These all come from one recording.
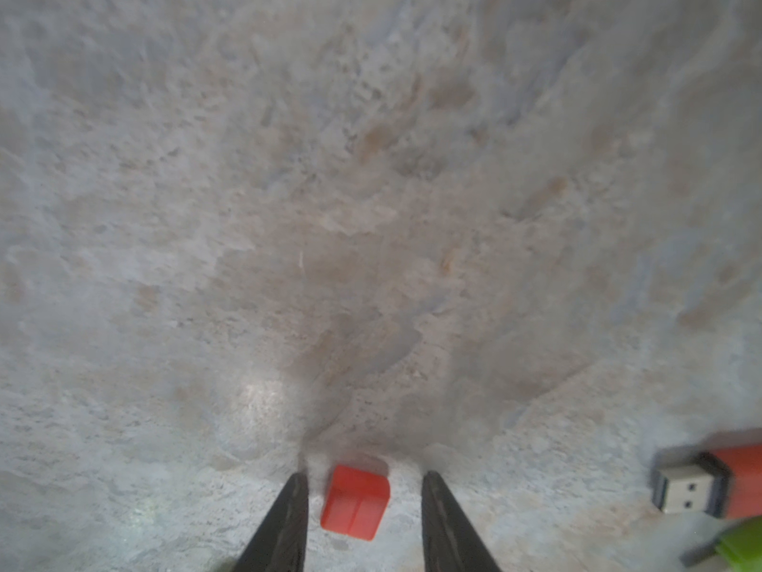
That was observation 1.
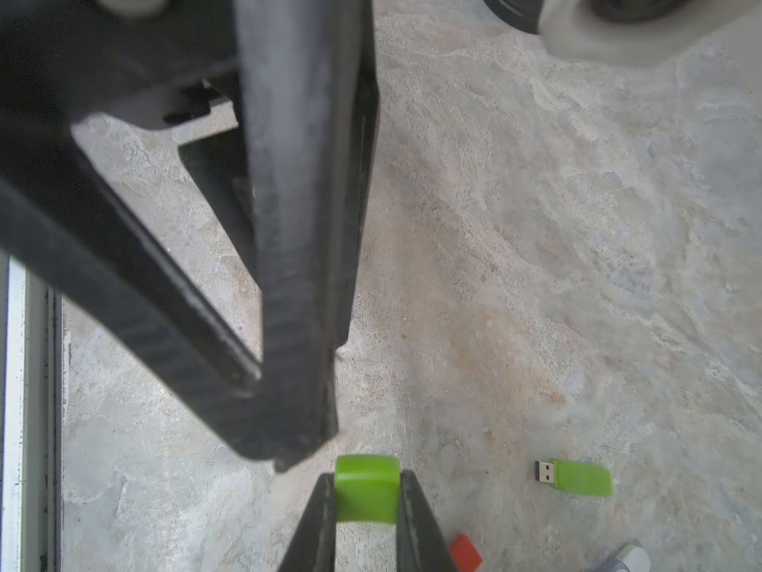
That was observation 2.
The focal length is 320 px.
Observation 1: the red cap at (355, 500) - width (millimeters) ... 18
